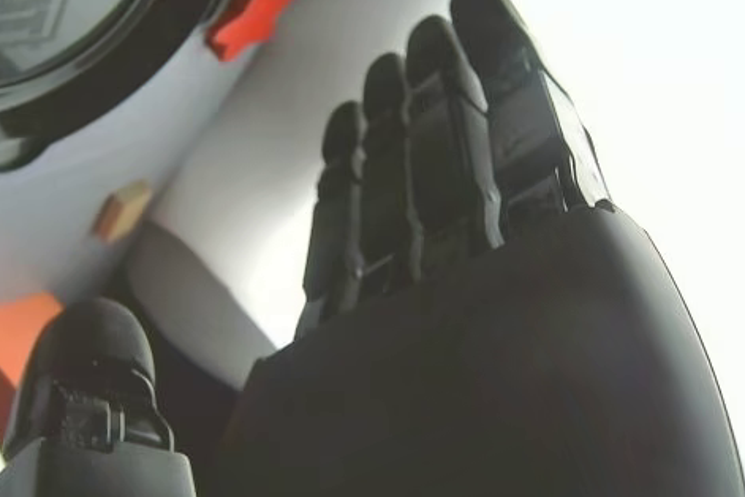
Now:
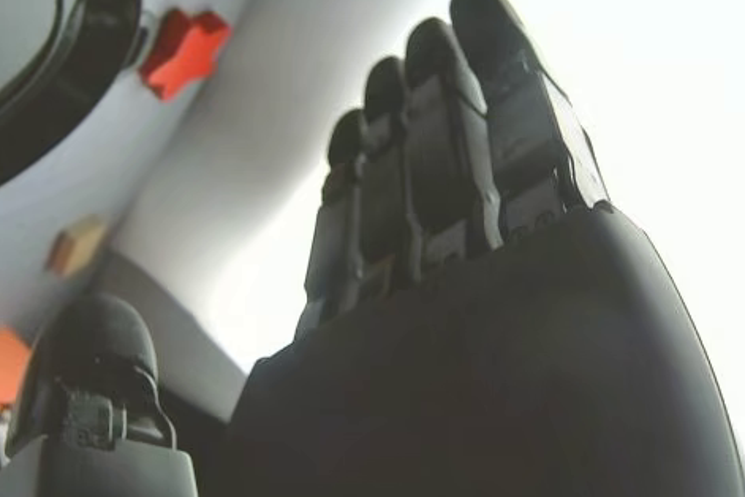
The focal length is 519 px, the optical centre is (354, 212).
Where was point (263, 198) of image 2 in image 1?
[307, 170]
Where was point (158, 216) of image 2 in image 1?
[200, 186]
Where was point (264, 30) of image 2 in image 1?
out of view
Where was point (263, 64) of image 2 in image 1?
[317, 33]
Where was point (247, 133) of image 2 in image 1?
[295, 104]
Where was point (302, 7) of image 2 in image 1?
out of view
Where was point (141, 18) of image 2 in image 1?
out of view
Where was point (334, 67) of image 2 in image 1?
[388, 37]
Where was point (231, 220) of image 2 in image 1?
[273, 192]
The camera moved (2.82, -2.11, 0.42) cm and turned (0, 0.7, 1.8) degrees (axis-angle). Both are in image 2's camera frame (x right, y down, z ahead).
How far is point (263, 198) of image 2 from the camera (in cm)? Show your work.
Match in image 1: (307, 170)
Lens distortion: small
Without the rotation = (307, 170) rotated by (0, -0.7, -1.8) degrees = (299, 172)
Parallax in x = 299 - 263 = 36 px
Pixels from centre = 299 - 354 = -55 px
Depth = (focal length * move right - pixels from centre * move ahead) / parallax = (519 * 2.82 - (-55) * 0.42) / 36 = (1463.58 - (-23.1)) / 36 = 1486.68 / 36 = 41.3 cm
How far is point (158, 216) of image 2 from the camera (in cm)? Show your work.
Match in image 1: (200, 186)
Lens distortion: small
Without the rotation = (200, 186) rotated by (0, -0.7, -1.8) degrees = (192, 191)
Parallax in x = 192 - 158 = 34 px
Pixels from centre = 192 - 354 = -162 px
Depth = (focal length * move right - pixels from centre * move ahead) / parallax = (519 * 2.82 - (-162) * 0.42) / 34 = (1463.58 - (-68.04)) / 34 = 1531.62 / 34 = 45.0 cm
